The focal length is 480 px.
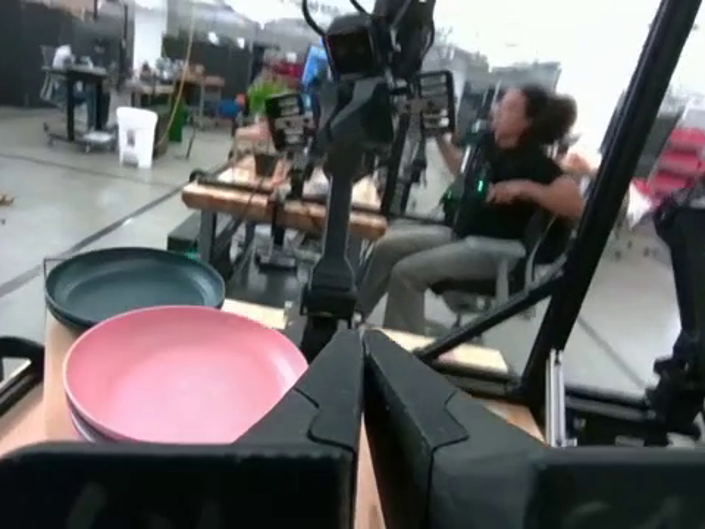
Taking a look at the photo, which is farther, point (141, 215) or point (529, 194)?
point (141, 215)

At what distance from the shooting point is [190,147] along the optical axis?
534.8 cm

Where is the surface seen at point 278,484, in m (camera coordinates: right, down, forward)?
(-0.005, 0.016, 0.034)

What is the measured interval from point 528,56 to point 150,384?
486.0 centimetres

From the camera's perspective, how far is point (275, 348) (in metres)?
0.462

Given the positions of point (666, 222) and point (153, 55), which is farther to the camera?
point (153, 55)

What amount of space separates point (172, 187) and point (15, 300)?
266.0 cm

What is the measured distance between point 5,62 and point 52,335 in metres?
6.109

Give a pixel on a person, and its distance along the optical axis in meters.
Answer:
(494, 191), 2.014 meters

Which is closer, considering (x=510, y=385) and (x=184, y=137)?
(x=510, y=385)

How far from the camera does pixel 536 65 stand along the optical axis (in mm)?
4489

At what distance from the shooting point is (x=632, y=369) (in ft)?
9.622

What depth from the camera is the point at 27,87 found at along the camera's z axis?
505.4 centimetres

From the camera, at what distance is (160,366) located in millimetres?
428

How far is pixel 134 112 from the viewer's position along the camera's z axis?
4.841 metres

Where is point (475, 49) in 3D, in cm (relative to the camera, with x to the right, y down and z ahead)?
(111.9, -197.6, 444.0)

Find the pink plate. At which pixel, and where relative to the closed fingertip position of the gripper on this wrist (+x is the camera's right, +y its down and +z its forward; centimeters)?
(179,373), offset (-16.1, 8.0, 31.6)

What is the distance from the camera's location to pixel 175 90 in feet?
16.721

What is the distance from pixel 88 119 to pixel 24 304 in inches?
147.48
